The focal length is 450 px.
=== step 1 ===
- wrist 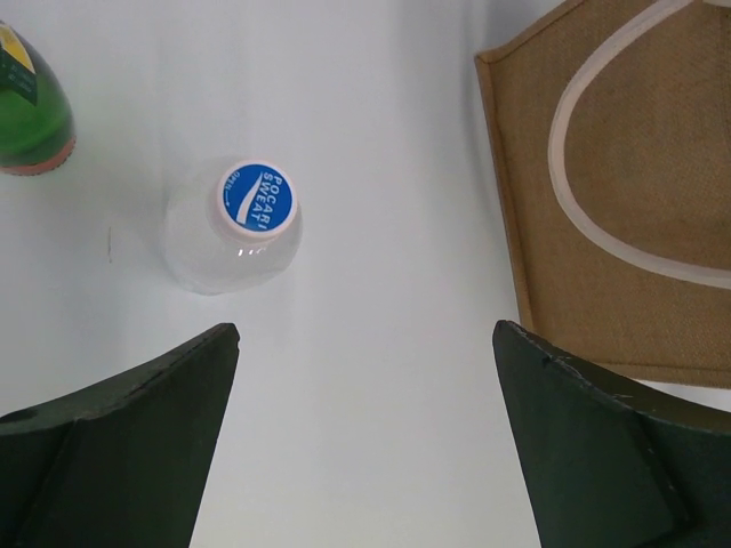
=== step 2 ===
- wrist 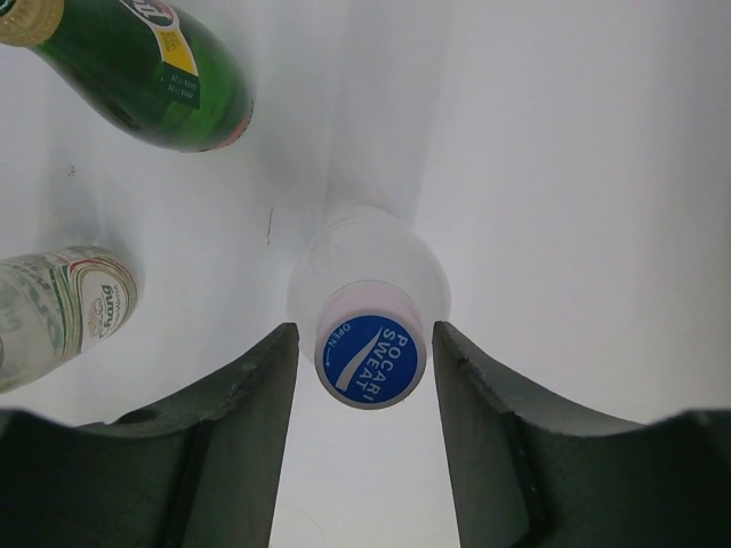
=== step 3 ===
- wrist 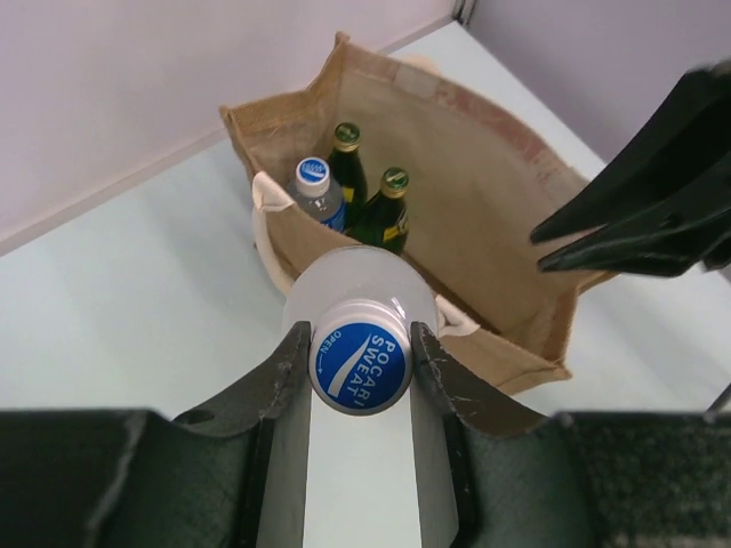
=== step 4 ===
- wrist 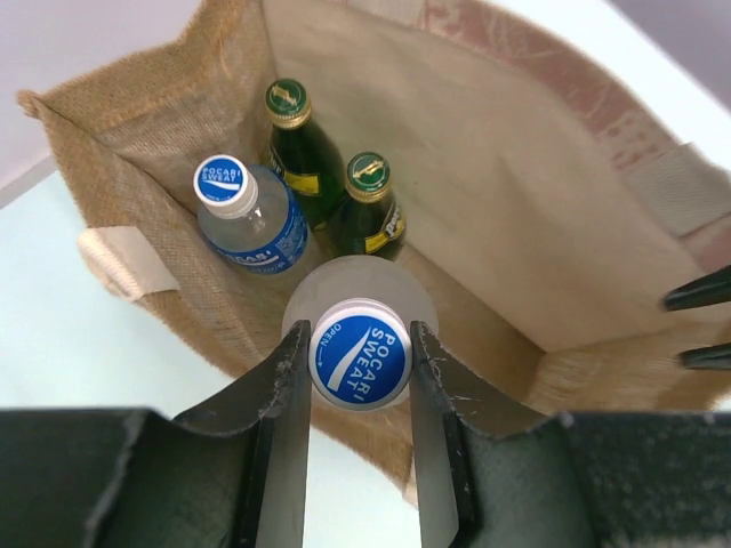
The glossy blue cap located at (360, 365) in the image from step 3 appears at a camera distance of 103 mm.
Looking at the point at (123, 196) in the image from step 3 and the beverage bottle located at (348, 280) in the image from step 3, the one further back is the point at (123, 196) in the image from step 3.
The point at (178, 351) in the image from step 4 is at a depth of 421 mm.
